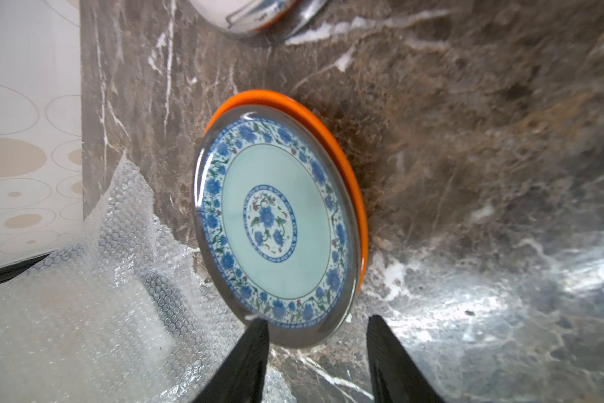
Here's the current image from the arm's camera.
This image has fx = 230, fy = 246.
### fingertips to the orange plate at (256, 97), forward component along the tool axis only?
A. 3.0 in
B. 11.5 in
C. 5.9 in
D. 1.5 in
A

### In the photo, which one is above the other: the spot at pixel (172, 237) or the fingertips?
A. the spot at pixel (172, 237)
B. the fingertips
A

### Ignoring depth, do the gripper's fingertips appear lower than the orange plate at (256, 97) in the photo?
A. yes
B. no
A

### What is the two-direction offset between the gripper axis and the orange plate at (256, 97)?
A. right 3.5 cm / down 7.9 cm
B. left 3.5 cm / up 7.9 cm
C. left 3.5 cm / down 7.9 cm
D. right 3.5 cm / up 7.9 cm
B

